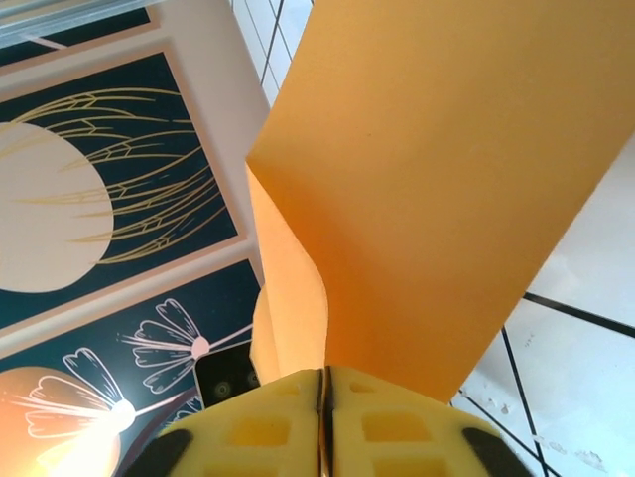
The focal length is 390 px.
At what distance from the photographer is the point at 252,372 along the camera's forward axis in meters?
0.22

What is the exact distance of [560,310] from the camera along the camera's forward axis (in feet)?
0.45

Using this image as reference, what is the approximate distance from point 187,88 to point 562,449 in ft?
2.08

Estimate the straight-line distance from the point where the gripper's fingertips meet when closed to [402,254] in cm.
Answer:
4.4

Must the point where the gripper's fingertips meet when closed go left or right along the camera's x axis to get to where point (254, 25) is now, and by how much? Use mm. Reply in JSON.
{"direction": "left", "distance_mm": 71}

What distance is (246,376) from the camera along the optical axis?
0.712 feet

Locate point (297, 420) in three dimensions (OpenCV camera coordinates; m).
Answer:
(-0.003, 0.030, 0.066)

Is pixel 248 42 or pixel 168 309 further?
pixel 168 309

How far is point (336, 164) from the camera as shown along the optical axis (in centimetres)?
12.0

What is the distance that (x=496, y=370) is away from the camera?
0.20m

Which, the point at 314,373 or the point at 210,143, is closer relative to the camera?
the point at 314,373

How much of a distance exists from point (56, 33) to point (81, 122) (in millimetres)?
127

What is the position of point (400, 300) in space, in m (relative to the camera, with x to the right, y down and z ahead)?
(0.024, 0.017, 0.115)

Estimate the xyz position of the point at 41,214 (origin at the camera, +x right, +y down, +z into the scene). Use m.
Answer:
(-0.422, -0.044, 0.594)

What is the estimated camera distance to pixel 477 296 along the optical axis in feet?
0.36

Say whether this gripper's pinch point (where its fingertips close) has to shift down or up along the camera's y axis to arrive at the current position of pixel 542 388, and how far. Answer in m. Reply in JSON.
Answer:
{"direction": "down", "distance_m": 0.029}

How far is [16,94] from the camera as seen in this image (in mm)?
565

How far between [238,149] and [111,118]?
19.6 centimetres

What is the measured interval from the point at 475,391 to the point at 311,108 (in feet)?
0.67

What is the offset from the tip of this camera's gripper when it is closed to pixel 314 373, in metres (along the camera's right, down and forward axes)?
(-0.003, -0.006, -0.008)

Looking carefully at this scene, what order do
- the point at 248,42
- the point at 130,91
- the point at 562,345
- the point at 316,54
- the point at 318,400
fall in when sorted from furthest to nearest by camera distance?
1. the point at 130,91
2. the point at 248,42
3. the point at 562,345
4. the point at 316,54
5. the point at 318,400

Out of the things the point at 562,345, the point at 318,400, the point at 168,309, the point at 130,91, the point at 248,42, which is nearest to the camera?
the point at 318,400

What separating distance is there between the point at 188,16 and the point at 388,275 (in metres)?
0.64

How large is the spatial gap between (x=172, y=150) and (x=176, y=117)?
0.169 ft

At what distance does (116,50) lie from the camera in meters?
0.58

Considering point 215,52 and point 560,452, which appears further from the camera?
point 215,52

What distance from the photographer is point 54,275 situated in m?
0.61
